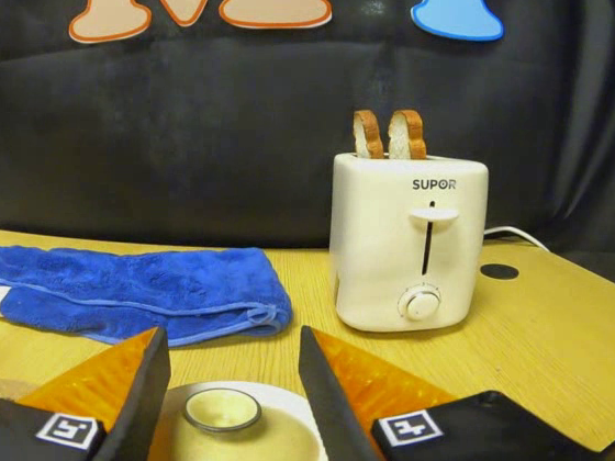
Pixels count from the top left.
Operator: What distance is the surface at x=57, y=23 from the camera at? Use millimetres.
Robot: About 333 mm
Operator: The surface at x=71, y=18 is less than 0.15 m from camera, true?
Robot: No
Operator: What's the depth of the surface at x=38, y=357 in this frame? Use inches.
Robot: About 8.5 in
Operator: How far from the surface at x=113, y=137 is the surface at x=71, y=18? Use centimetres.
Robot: About 23.2 cm
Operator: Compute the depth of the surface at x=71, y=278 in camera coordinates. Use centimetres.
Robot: About 32.4 cm
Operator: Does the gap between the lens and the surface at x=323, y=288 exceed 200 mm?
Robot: Yes
